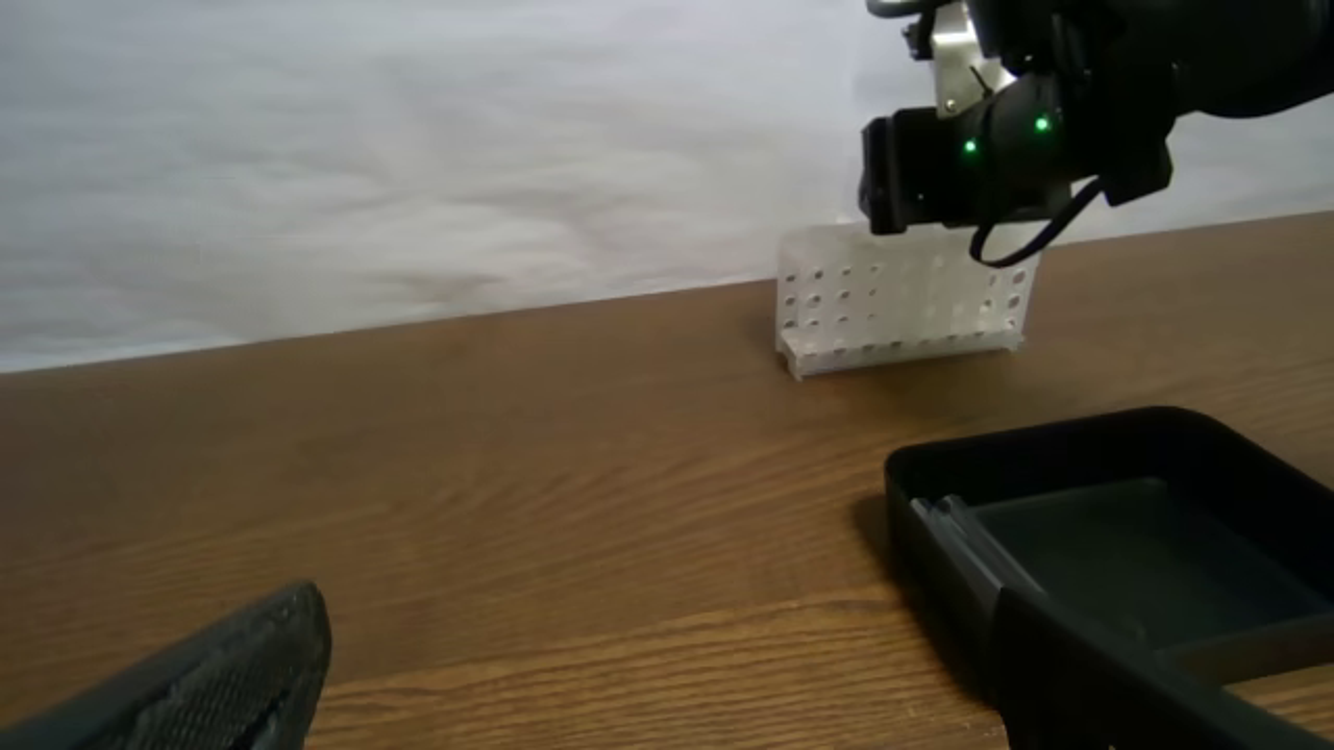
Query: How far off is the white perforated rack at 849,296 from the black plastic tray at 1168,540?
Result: 22.8 centimeters
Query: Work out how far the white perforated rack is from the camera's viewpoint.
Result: 46.9 centimeters
